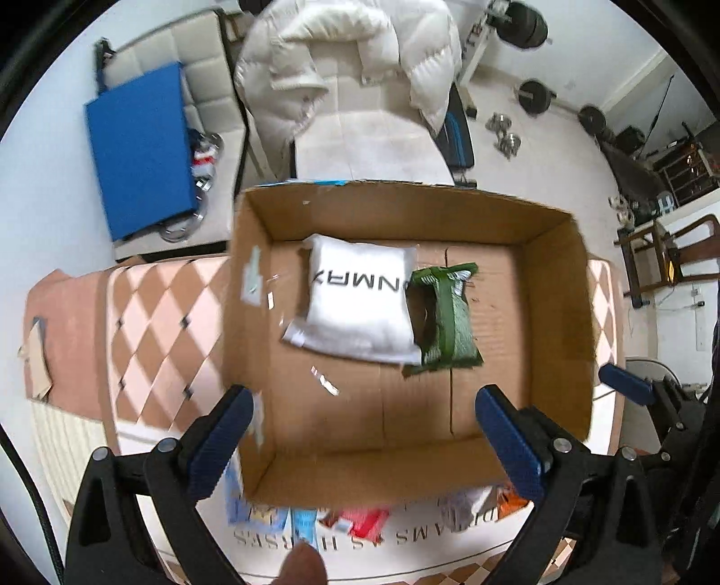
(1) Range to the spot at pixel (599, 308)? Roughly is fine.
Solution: 34 cm
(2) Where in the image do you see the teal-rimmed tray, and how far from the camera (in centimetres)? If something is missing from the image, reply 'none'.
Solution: none
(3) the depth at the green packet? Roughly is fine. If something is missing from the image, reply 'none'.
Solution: 25 cm
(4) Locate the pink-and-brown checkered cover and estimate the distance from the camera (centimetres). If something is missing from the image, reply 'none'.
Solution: (152, 324), 27 cm
